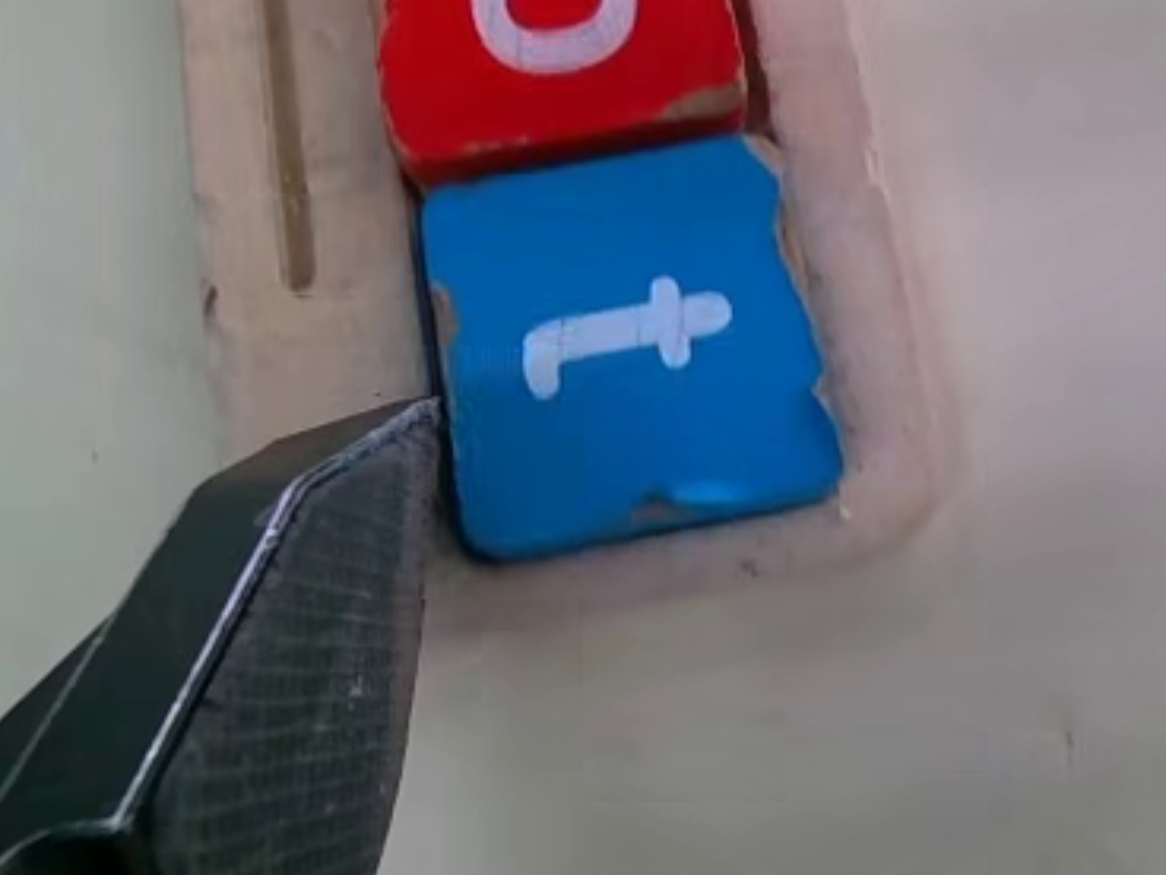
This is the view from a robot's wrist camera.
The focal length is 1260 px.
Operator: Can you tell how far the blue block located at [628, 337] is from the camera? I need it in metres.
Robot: ~0.10 metres
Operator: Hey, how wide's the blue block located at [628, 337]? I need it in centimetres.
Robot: ~3 centimetres
